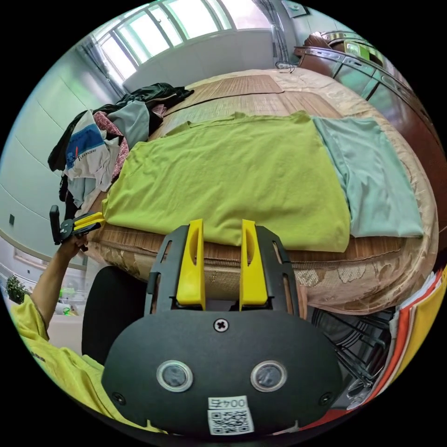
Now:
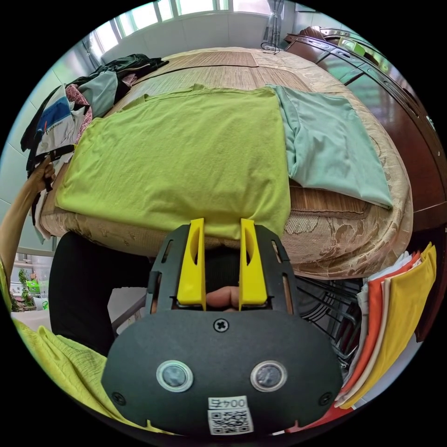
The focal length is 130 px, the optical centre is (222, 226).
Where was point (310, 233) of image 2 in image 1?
[359, 279]
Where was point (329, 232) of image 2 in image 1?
[374, 274]
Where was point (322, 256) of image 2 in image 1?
[365, 294]
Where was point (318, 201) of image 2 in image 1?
[366, 248]
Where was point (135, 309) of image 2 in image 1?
hidden
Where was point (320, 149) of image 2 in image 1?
[367, 194]
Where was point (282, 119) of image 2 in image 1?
[331, 162]
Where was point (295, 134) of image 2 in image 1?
[346, 181]
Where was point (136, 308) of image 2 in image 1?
hidden
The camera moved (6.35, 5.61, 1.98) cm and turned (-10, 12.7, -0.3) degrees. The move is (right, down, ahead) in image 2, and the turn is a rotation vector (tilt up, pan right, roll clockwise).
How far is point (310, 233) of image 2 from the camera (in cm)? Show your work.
In image 1: (359, 279)
Lens distortion: too large to triangulate
Depth by eye ~ 19.2 cm
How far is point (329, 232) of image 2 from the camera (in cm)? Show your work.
In image 1: (374, 274)
Lens distortion: too large to triangulate
Depth by eye ~ 18.9 cm
